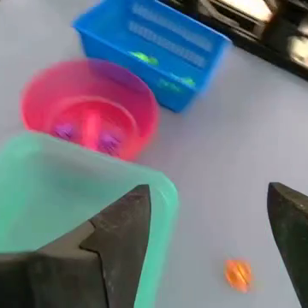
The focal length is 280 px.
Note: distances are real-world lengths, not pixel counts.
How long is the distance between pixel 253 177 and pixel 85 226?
10.67 inches

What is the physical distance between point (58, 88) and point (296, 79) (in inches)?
14.00

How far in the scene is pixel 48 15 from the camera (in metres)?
0.385

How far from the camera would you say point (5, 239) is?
0.231 m

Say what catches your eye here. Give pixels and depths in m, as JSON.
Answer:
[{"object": "translucent teal plastic bin", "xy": [37, 197], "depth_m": 0.253}]

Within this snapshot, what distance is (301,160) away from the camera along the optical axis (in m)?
0.337

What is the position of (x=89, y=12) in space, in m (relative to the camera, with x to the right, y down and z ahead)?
(-0.070, -0.156, 0.312)

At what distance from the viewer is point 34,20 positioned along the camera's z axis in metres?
0.375

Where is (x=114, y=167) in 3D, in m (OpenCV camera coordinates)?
(-0.029, 0.010, 0.218)

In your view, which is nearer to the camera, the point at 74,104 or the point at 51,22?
the point at 74,104

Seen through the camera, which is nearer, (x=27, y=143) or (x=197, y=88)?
(x=27, y=143)

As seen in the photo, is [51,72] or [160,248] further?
[51,72]

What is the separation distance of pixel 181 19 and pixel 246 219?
25.4 centimetres

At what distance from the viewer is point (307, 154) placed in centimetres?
34.4

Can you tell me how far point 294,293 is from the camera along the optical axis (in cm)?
24.8

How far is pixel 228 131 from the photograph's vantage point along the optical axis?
13.33 inches

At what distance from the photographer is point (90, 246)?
6.2 centimetres

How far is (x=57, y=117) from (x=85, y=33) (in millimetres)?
90
